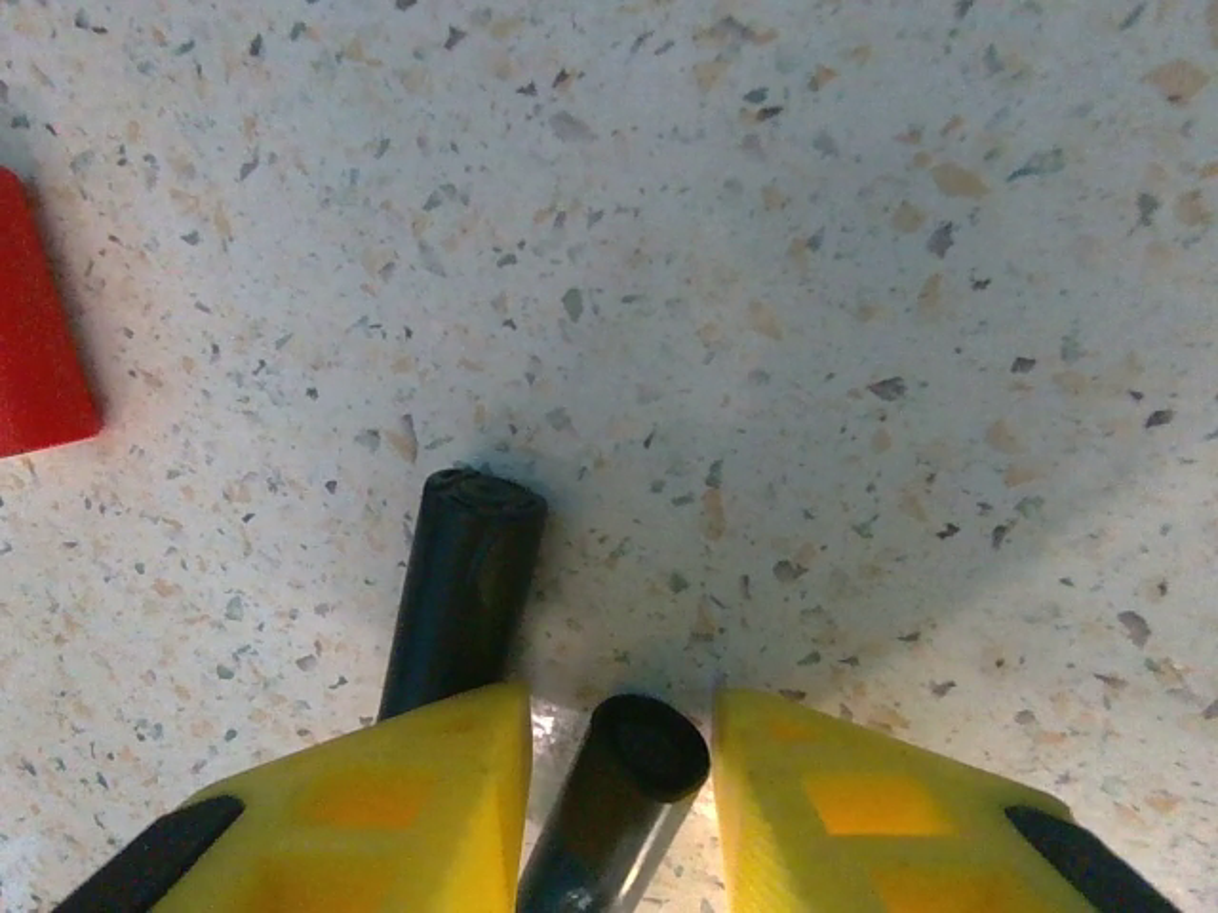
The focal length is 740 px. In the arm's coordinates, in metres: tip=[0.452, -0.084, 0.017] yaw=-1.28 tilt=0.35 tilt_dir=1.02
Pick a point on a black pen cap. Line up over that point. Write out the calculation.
Black pen cap: pixel (606, 784)
Where the gripper would land: (619, 727)
Gap right in the picture ≈ 0.000 m
Gap up in the picture ≈ -0.004 m
Picture right, in the arm's axes = (cos(yaw), sin(yaw)) = (cos(-1.28), sin(-1.28)) = (0.287, -0.958)
Picture up, in the arm's axes = (-sin(yaw), cos(yaw)) = (0.958, 0.287)
Move = gap right * picture right + gap up * picture up = 0.000 * (0.287, -0.958) + (-0.004) * (0.958, 0.287) = (-0.004, -0.001) m
New position = tip + move = (0.452, -0.084) + (-0.004, -0.001) = (0.448, -0.085) m
Length of the move = sqrt((-0.004)^2 + (-0.001)^2) = 0.004 m
Lined up to begin with (within 0.02 m)? 0.004 < 0.02, so yes
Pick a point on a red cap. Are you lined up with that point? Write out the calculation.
Red cap: pixel (35, 324)
Where the gripper would land: (619, 727)
Gap right in the picture ≈ -0.082 m
Gap up in the picture ≈ 0.050 m
Picture right, in the arm's axes = (cos(yaw), sin(yaw)) = (cos(-1.28), sin(-1.28)) = (0.287, -0.958)
Picture up, in the arm's axes = (-sin(yaw), cos(yaw)) = (0.958, 0.287)
Move = gap right * picture right + gap up * picture up = -0.082 * (0.287, -0.958) + 0.050 * (0.958, 0.287) = (0.024, 0.093) m
New position = tip + move = (0.452, -0.084) + (0.024, 0.093) = (0.476, 0.009) m
Length of the move = sqrt(0.024^2 + 0.093^2) = 0.096 m
Lined up (within 0.02 m)? 0.096 >= 0.02, so no
